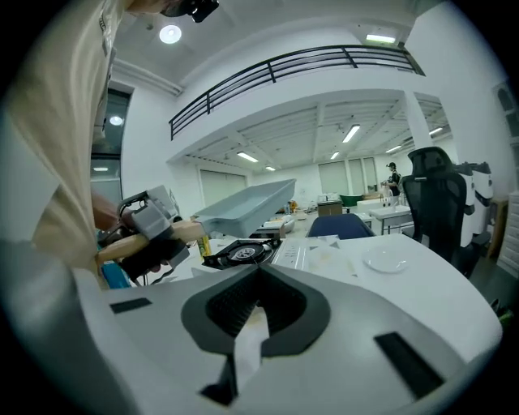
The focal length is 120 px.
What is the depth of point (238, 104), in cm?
172.2
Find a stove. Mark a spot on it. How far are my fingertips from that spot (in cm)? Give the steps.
Where the fingertips would meet: at (252, 263), depth ≈ 10.7 cm
Stove: at (244, 251), depth ≈ 39.9 cm
Forward = object depth - fingertip depth = 39.9 - 10.7 = 29.2 cm
Right of the fingertips ≈ -4.5 cm
Down from the fingertips ≈ 10.4 cm
Distance = sqrt(forward^2 + right^2 + down^2) = sqrt(29.2^2 + (-4.5)^2 + 10.4^2) = 31.3 cm
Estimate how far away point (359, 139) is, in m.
3.219
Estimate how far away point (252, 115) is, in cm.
174.1
